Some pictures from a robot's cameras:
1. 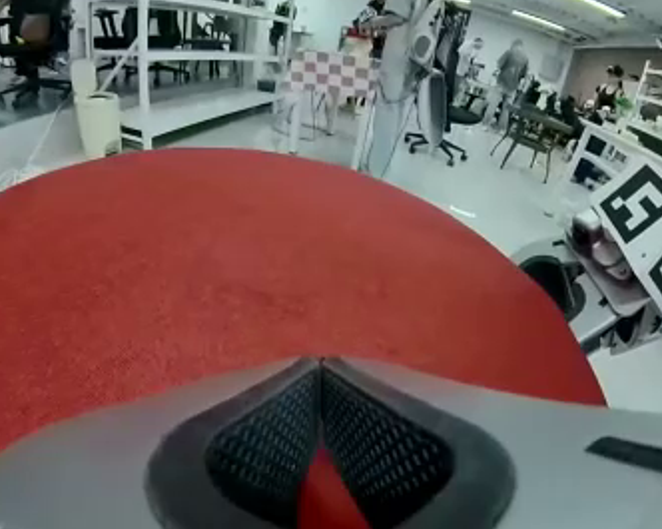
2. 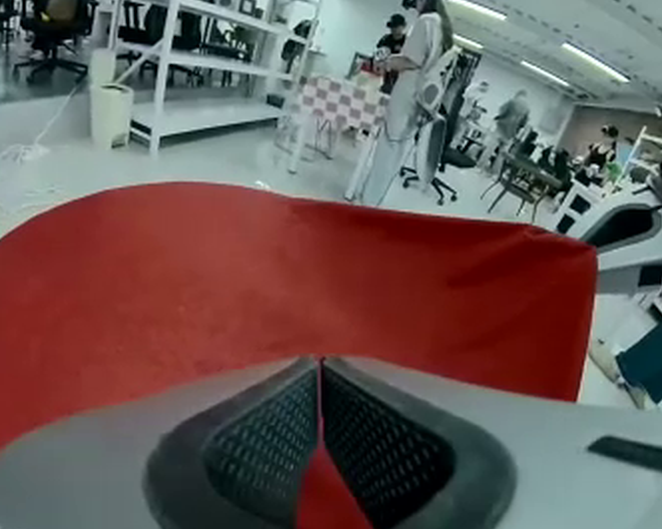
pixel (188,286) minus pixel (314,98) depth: -1.55 metres
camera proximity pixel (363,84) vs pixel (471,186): pixel (363,84)
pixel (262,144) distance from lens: 2.44 metres
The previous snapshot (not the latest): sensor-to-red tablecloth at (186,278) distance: 0.17 metres
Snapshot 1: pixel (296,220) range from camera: 0.24 metres
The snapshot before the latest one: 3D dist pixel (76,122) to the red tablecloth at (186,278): 2.25 metres
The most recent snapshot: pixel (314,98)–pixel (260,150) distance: 0.72 metres
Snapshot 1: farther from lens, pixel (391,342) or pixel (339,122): pixel (339,122)
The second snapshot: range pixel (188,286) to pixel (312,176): 2.11 metres
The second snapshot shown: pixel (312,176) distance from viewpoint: 2.23 metres
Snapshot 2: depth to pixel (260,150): 2.30 metres
